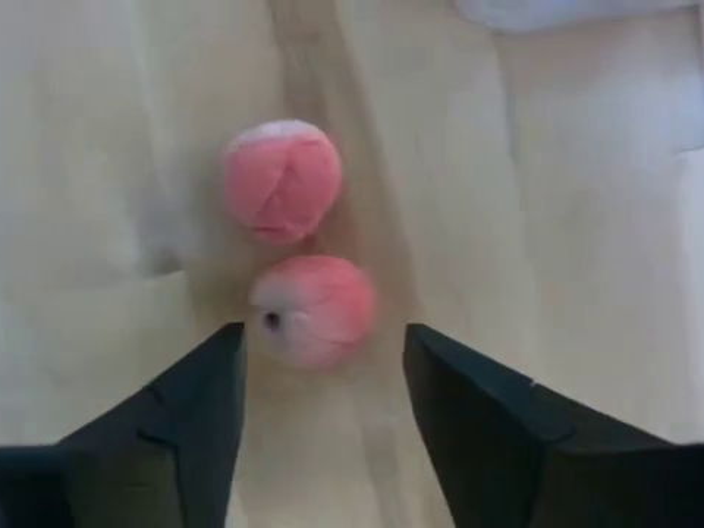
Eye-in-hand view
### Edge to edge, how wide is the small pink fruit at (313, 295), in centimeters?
2.7

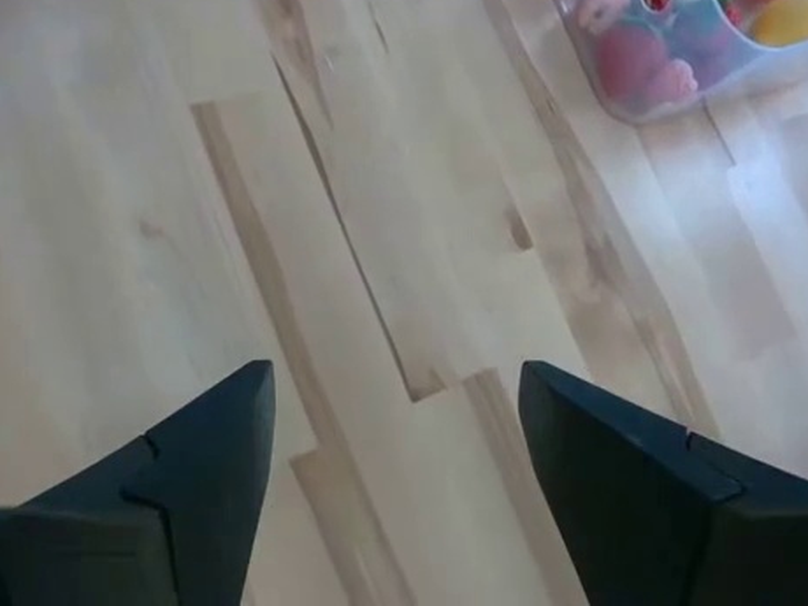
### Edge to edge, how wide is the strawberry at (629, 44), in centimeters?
3.6

